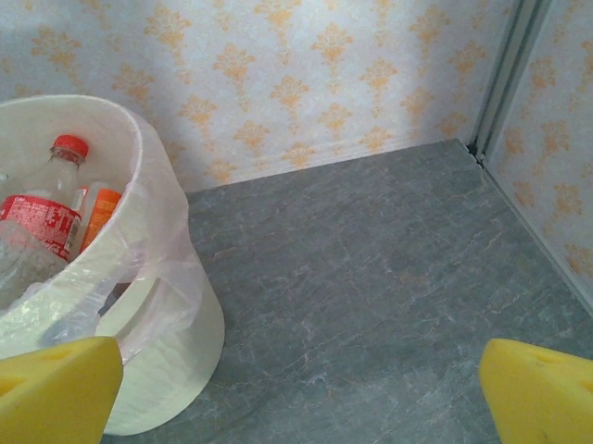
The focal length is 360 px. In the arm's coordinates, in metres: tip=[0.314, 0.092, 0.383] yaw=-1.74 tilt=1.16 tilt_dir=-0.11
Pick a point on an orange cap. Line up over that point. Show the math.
Orange cap: pixel (70, 142)
Spot straight below the gripper: below the image
Offset right in the image ≈ -0.250 m
Offset up in the image ≈ 0.262 m
Image right, in the arm's axes = (cos(yaw), sin(yaw)) = (cos(-1.74), sin(-1.74)) = (-0.168, -0.986)
Image up, in the arm's axes = (-sin(yaw), cos(yaw)) = (0.986, -0.168)
Move = offset right × image right + offset up × image up = -0.250 × (-0.168, -0.986) + 0.262 × (0.986, -0.168) = (0.300, 0.202) m
Target = tip + move = (0.314, 0.092) + (0.300, 0.202) = (0.614, 0.294) m
Distance to move = √(0.300² + 0.202²) = 0.362 m
Lined up to begin with (within 0.02 m)? 0.362 ≥ 0.02, so no
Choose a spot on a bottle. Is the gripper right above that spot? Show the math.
Bottle: pixel (46, 203)
Spot straight below the gripper: below the image
Offset right in the image ≈ -0.245 m
Offset up in the image ≈ 0.184 m
Image right, in the arm's axes = (cos(yaw), sin(yaw)) = (cos(-1.74), sin(-1.74)) = (-0.168, -0.986)
Image up, in the arm's axes = (-sin(yaw), cos(yaw)) = (0.986, -0.168)
Move = offset right × image right + offset up × image up = -0.245 × (-0.168, -0.986) + 0.184 × (0.986, -0.168) = (0.223, 0.211) m
Target = tip + move = (0.314, 0.092) + (0.223, 0.211) = (0.537, 0.303) m
Distance to move = √(0.223² + 0.211²) = 0.307 m
Lined up (within 0.02 m)? 0.307 ≥ 0.02, so no
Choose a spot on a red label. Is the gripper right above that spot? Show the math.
Red label: pixel (50, 221)
Spot straight below the gripper: below the image
Offset right in the image ≈ -0.241 m
Offset up in the image ≈ 0.171 m
Image right, in the arm's axes = (cos(yaw), sin(yaw)) = (cos(-1.74), sin(-1.74)) = (-0.168, -0.986)
Image up, in the arm's axes = (-sin(yaw), cos(yaw)) = (0.986, -0.168)
Move = offset right × image right + offset up × image up = -0.241 × (-0.168, -0.986) + 0.171 × (0.986, -0.168) = (0.209, 0.209) m
Target = tip + move = (0.314, 0.092) + (0.209, 0.209) = (0.523, 0.301) m
Distance to move = √(0.209² + 0.209²) = 0.296 m
Lined up (within 0.02 m)? 0.296 ≥ 0.02, so no
